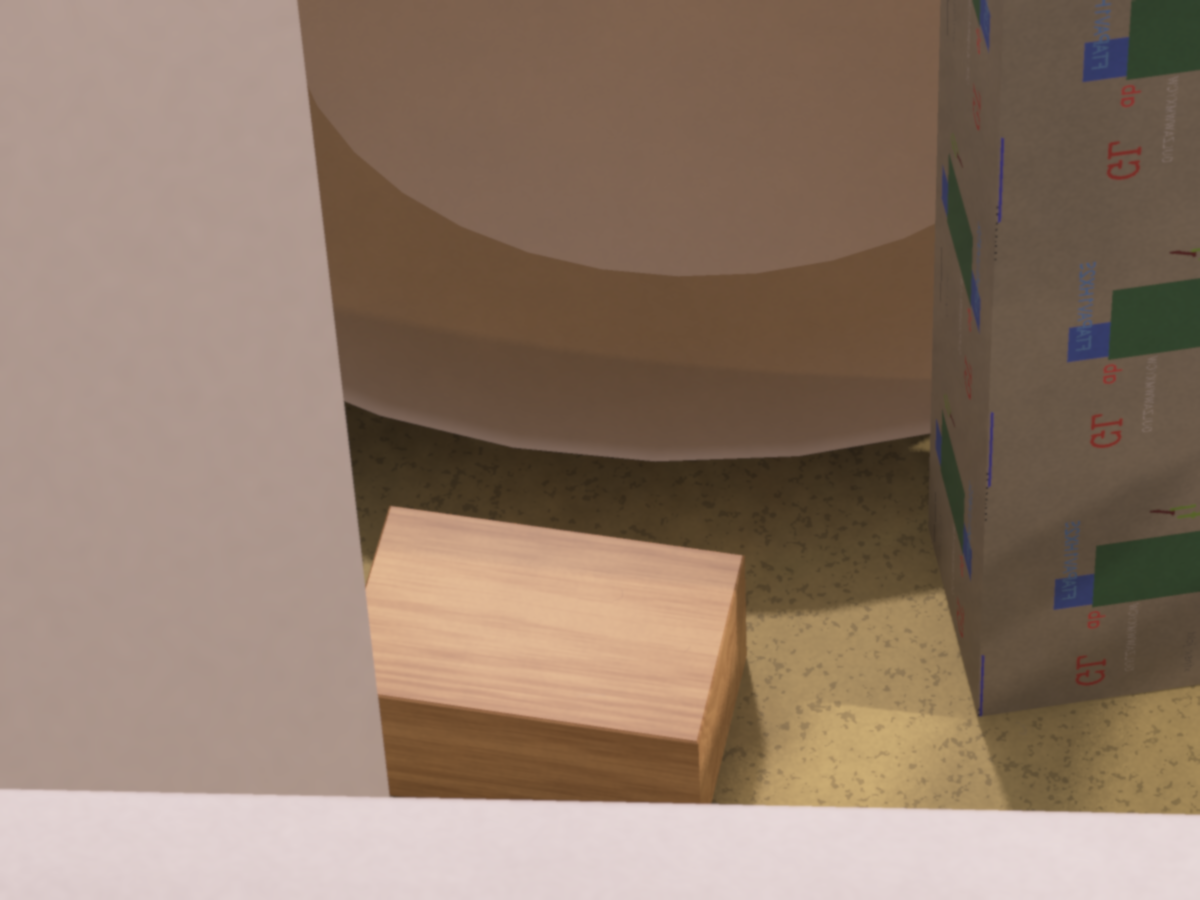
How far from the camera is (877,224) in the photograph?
80.8 cm

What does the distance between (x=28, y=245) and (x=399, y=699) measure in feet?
0.770

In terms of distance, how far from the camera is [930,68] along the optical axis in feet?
2.724

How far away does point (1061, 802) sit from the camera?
2.413ft

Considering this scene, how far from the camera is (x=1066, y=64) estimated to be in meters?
0.640

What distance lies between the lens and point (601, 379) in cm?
77.4

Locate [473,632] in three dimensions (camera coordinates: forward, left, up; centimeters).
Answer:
(72.9, 1.9, -2.7)

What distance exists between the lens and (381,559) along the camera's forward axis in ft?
2.422

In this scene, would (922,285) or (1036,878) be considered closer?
(1036,878)

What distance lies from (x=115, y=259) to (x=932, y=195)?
1.052 feet

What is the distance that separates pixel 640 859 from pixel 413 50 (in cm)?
50.4

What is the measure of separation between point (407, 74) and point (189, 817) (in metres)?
0.495

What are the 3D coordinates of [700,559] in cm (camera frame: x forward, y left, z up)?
(73.6, -1.5, -1.6)

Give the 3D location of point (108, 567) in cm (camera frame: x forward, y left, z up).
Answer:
(53.8, 5.4, -1.3)

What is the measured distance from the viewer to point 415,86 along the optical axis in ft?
2.730

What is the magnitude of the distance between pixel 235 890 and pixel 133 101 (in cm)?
17.4

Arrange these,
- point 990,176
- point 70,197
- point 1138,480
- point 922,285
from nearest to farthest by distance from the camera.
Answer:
point 70,197 → point 990,176 → point 1138,480 → point 922,285

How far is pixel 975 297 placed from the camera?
27.11 inches

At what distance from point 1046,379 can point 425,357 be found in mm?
126

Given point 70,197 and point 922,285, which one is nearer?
point 70,197

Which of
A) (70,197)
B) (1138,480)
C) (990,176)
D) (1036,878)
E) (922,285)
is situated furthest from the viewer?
(922,285)

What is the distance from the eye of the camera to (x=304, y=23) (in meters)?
0.843
